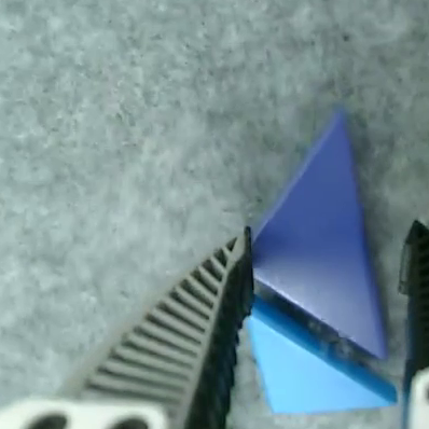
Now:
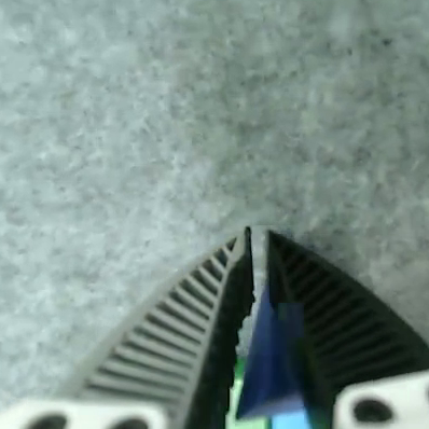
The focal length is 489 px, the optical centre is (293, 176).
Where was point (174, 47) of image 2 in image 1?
[151, 38]
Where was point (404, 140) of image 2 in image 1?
[365, 131]
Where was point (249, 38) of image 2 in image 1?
[220, 30]
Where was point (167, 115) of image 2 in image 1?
[141, 101]
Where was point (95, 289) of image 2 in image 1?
[62, 274]
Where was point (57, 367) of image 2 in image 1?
[19, 354]
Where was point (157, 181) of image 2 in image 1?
[128, 165]
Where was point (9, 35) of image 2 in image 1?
[1, 23]
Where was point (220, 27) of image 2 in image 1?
[193, 20]
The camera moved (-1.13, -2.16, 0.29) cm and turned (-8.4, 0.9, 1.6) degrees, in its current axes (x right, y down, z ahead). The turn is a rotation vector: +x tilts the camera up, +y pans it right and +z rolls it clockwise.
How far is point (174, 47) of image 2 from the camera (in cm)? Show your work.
Same point in image 1: (151, 38)
Lens distortion: small
Without the rotation = (151, 38) rotated by (8.4, -0.9, -1.6) degrees = (130, -40)
Shift in y = -40 - 47 = -87 px
Pixels from centre = -40 - 176 = -216 px
Depth = (focal length * move down - pixels from centre * move ahead) / shift = (489 * (-2.16) - (-216) * 0.29) / (-87) = (-1056.24 - (-62.64)) / (-87) = -993.6 / (-87) = 11.4 cm
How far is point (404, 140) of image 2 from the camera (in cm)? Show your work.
Same point in image 1: (365, 131)
Lens distortion: small
Without the rotation = (365, 131) rotated by (8.4, -0.9, -1.6) degrees = (357, 55)
Shift in y = 55 - 140 = -85 px
Pixels from centre = 55 - 176 = -121 px
Depth = (focal length * move down - pixels from centre * move ahead) / shift = (489 * (-2.16) - (-121) * 0.29) / (-85) = (-1056.24 - (-35.09)) / (-85) = -1021.15 / (-85) = 12.0 cm
